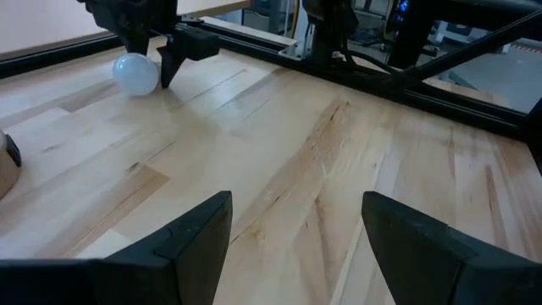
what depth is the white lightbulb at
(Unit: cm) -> About 36.7 centimetres
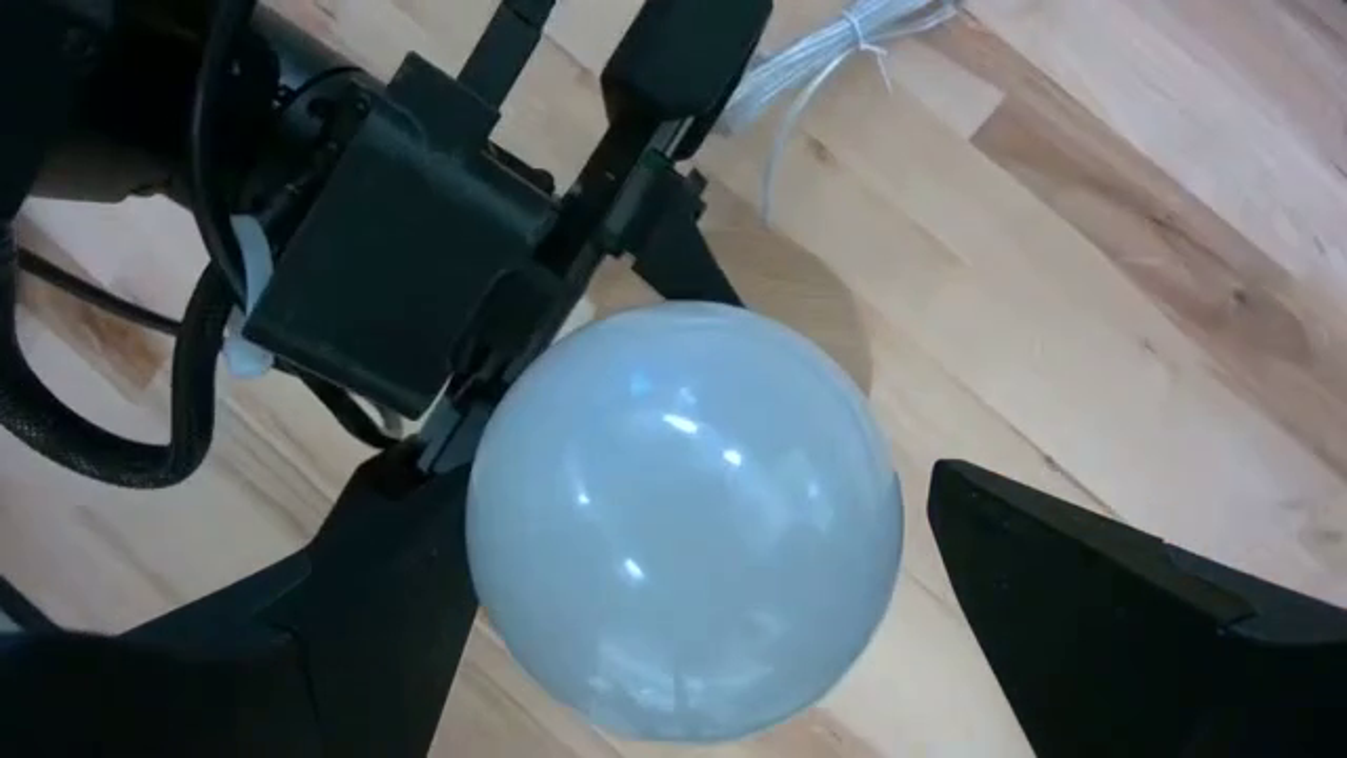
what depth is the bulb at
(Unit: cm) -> About 8.6 centimetres
